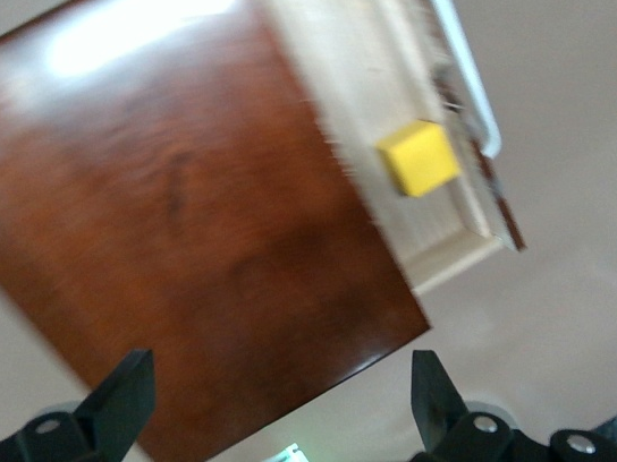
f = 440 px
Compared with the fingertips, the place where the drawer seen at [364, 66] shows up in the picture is higher.
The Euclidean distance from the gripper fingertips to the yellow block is 263 mm.
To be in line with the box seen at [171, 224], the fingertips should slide 88 mm to the left.
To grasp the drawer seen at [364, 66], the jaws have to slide right.
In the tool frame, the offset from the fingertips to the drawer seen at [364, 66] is 58 mm to the right, 156 mm up and 240 mm forward.
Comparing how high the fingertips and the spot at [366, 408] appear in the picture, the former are higher.
